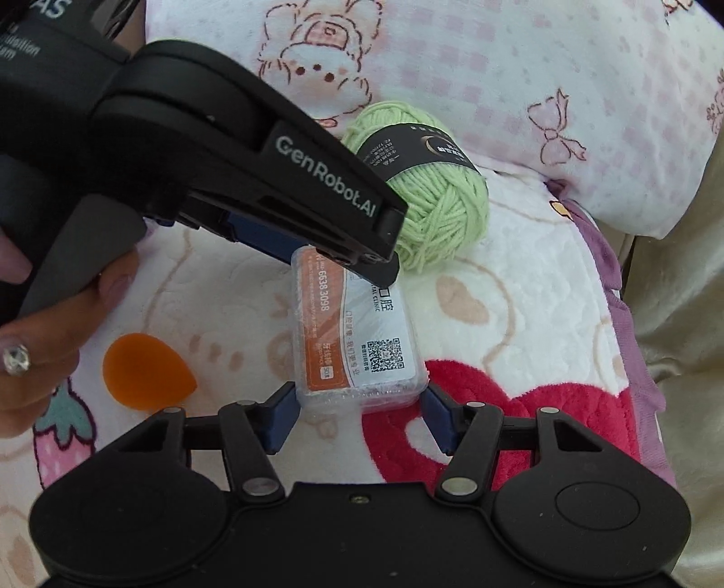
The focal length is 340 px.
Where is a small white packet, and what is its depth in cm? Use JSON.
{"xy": [358, 358], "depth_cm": 13.2}
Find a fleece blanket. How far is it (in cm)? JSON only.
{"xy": [521, 325], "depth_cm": 19.1}
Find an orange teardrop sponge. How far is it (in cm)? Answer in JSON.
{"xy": [144, 374], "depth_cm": 13.7}
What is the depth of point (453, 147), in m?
0.18
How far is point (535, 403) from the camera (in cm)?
16.6
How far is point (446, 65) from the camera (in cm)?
20.7
